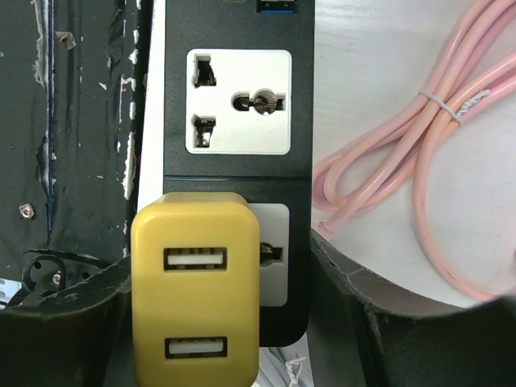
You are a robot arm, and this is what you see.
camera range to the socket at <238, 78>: 11.3 cm
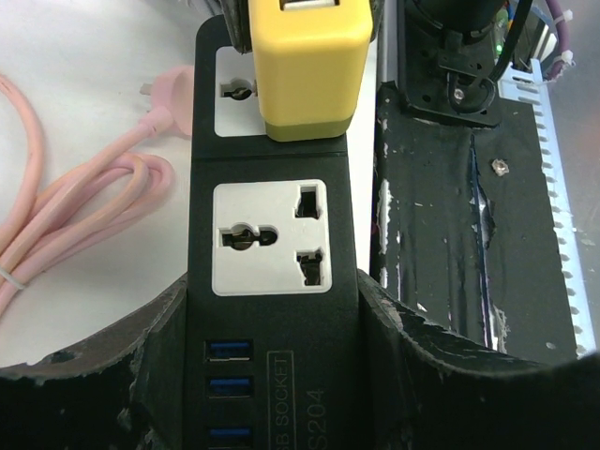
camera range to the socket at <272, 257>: 11.5 cm
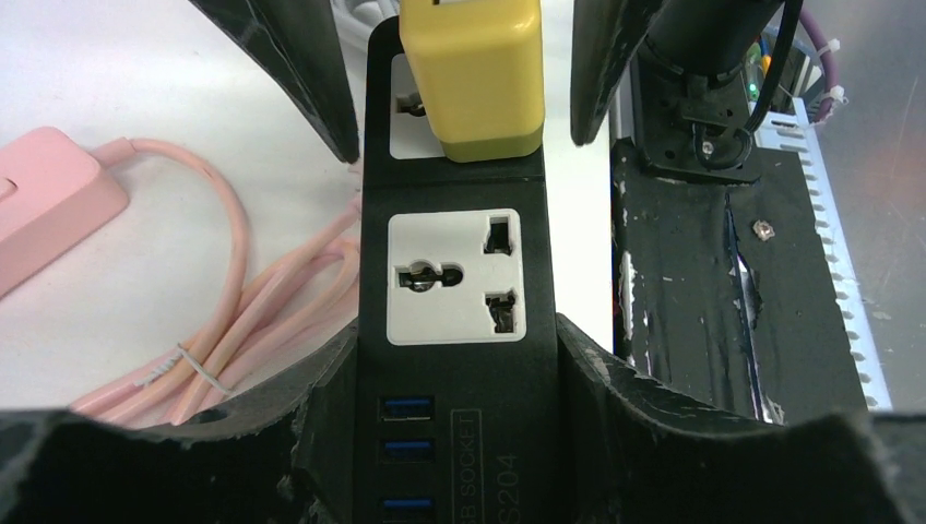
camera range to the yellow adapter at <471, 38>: 8.2 cm
